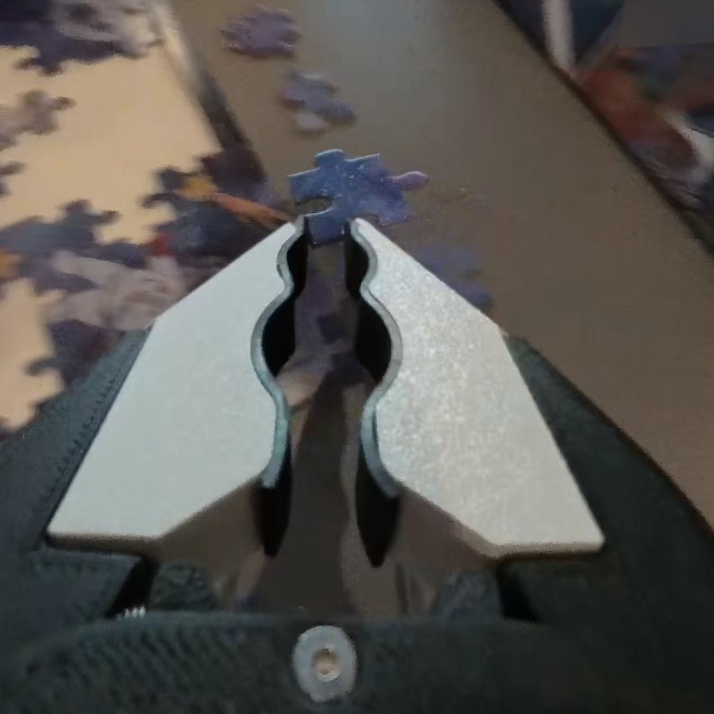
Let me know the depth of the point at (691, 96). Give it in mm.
Looks like 225 millimetres.
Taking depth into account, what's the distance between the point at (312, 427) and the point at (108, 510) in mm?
They're about 140 millimetres apart.
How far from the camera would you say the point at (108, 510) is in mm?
Depth: 69 millimetres.
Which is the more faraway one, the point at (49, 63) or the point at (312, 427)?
The point at (49, 63) is more distant.
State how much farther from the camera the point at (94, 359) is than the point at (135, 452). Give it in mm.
Around 136 millimetres deeper.
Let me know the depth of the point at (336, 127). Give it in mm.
Roughly 254 millimetres from the viewpoint.
